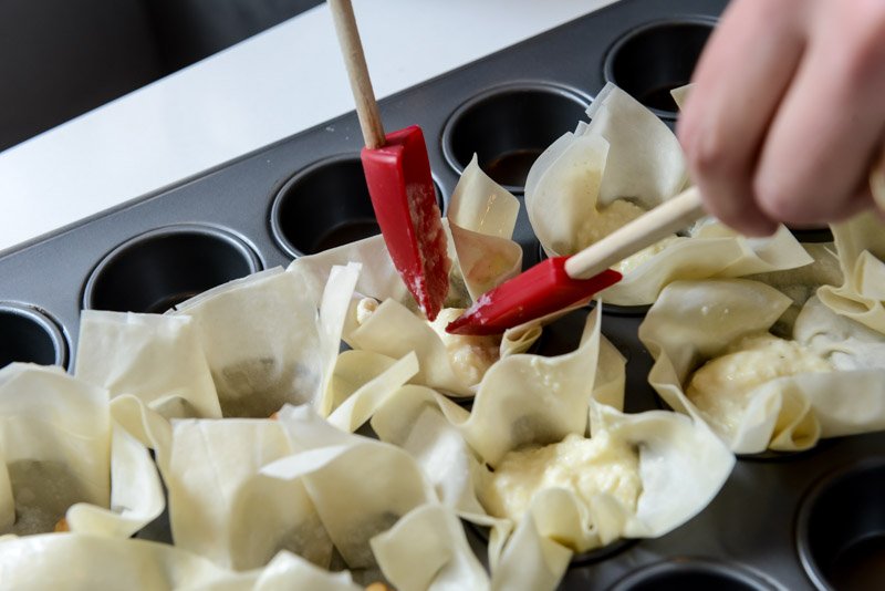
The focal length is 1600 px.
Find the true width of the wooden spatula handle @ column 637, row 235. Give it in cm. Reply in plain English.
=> Edge to edge, the wooden spatula handle @ column 637, row 235 spans 0.7 cm.
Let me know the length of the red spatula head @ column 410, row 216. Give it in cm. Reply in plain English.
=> The estimated length of the red spatula head @ column 410, row 216 is 5.2 cm.
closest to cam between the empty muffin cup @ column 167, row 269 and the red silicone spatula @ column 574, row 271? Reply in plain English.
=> Comparing the empty muffin cup @ column 167, row 269 and the red silicone spatula @ column 574, row 271, the smaller distance from the camera belongs to the red silicone spatula.
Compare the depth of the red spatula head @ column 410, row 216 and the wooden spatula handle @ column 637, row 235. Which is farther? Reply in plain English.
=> Out of the red spatula head @ column 410, row 216 and the wooden spatula handle @ column 637, row 235, the one further from the camera is the red spatula head.
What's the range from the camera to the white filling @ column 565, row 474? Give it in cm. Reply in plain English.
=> In this image, the depth of the white filling @ column 565, row 474 is roughly 41.1 cm.
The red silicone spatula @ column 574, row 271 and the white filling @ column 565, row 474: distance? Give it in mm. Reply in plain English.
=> The white filling @ column 565, row 474 lies at a distance from the red silicone spatula @ column 574, row 271 of about 52 mm.
